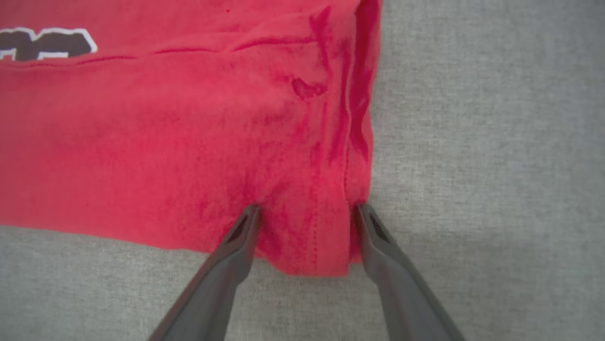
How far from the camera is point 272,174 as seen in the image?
10.6 cm

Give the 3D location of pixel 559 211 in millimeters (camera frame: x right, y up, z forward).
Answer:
(111, -11, 97)

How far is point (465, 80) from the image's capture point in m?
0.106

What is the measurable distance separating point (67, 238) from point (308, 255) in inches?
5.07

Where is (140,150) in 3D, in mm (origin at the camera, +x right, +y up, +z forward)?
(-79, 18, 113)

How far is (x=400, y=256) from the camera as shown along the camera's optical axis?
0.252 feet

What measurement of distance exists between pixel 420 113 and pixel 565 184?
0.070 meters

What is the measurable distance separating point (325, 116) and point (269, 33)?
4.7 centimetres

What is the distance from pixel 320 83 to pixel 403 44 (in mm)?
46

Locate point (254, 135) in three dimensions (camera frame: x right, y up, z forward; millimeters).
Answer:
(-22, 23, 106)

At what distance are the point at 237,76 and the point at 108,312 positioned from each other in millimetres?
135

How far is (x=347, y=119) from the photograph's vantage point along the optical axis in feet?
0.332

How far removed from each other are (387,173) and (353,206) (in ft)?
0.071

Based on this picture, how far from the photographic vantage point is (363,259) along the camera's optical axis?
0.091 metres

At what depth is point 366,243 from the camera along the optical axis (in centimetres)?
8.7

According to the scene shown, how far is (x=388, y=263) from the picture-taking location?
75 millimetres

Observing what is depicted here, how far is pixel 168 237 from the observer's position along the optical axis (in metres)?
0.110

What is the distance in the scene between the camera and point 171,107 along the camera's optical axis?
4.29 inches
